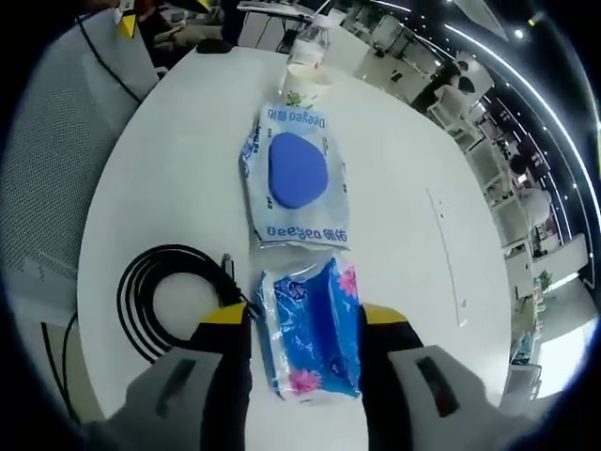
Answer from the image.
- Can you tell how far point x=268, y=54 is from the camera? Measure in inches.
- 16.0 inches from the camera.
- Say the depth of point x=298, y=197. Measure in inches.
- About 8.8 inches.
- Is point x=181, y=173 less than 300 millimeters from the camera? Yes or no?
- Yes.
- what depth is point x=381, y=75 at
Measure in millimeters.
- Somewhere near 3362 millimeters.
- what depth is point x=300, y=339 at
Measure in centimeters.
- 15.7 centimeters.
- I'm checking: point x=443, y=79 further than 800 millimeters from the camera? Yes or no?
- Yes.
